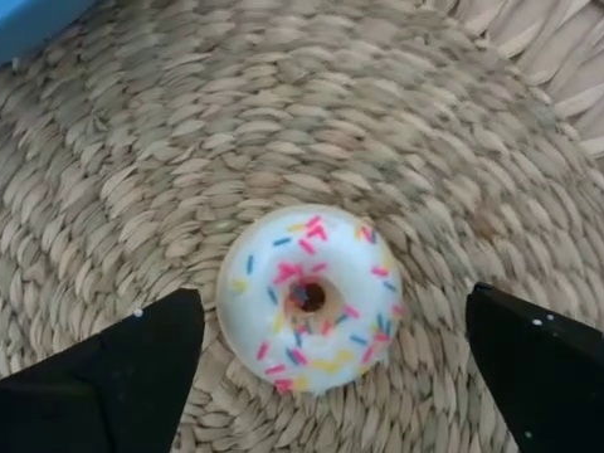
Has point (548, 277) got more than 8 centimeters of space between it and the camera? Return a boolean. Answer: true
From where this photo was taken, how far away is the sprinkled donut at (308, 298)? Use cm. Answer: 10.8 centimeters
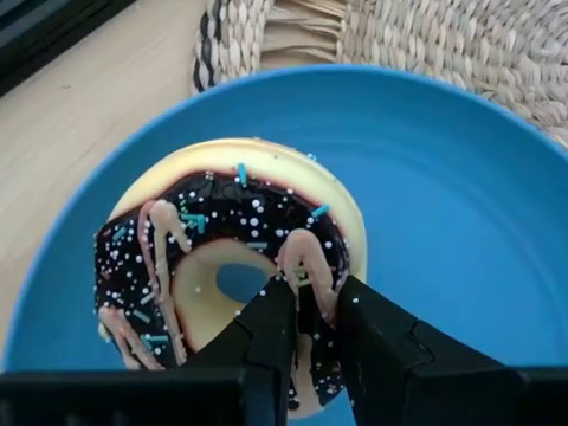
Has point (458, 68) got more than 40 centimeters of space between it and the camera? Return a boolean. Answer: false
From where this photo was taken, how far away is point (225, 161)? Use cm. Answer: 9.3 centimeters
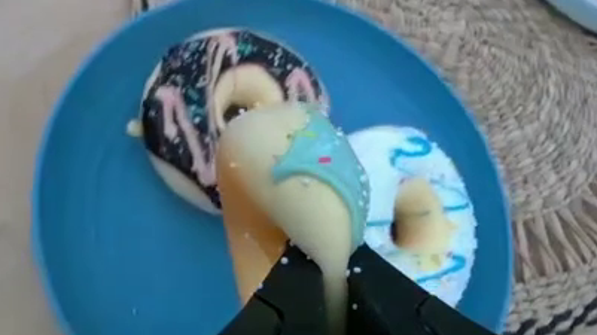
Has the green-frosted donut at (294, 176) got more than 20 centimeters of space between it and the camera? Return a boolean. Answer: false
From where this photo was taken, how far away is the chocolate donut at (219, 94)? Use cm. Answer: 19.1 centimeters
